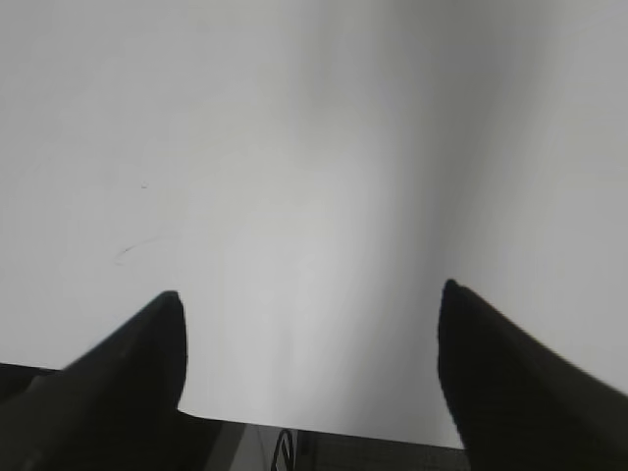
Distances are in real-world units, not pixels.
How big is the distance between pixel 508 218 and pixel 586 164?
5.5 centimetres

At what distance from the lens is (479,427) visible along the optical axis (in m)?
0.098

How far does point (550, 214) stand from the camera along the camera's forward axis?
0.301m

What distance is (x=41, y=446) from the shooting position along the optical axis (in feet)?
0.201

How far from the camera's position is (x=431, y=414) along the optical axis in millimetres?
334

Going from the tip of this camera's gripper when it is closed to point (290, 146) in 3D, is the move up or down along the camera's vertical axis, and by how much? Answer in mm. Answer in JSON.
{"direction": "up", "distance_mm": 71}

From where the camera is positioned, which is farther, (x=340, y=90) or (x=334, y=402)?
(x=334, y=402)

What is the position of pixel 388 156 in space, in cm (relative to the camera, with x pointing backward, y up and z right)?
(-30.2, 3.9, 4.5)

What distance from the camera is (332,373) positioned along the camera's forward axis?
1.096ft

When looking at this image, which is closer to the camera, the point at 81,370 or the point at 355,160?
the point at 81,370

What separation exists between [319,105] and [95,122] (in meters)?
0.145

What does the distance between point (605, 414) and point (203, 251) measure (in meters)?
0.281

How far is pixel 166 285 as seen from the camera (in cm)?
33.1

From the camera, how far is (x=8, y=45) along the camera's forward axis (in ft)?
1.010

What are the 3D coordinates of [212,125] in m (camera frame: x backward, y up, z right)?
(-0.307, 0.059, -0.066)

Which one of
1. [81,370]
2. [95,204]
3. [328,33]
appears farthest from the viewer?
[95,204]

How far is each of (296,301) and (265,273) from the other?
29 mm

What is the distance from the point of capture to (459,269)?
1.026 ft

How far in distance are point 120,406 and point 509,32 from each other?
0.284 m

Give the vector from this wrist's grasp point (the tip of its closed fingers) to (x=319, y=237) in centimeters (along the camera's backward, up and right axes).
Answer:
(-19.5, 1.2, 0.3)

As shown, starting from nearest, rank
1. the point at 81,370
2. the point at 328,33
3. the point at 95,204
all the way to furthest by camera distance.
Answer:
the point at 81,370 → the point at 328,33 → the point at 95,204

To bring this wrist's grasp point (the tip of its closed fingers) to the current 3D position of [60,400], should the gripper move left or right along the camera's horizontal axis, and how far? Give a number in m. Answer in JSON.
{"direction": "left", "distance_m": 0.038}

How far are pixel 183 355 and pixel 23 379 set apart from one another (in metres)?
0.313

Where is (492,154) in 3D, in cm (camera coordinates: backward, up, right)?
(-29.7, 3.9, 10.8)

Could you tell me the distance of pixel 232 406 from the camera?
0.345 metres

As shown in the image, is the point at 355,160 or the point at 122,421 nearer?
the point at 122,421

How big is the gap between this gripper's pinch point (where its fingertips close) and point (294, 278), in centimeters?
20.3
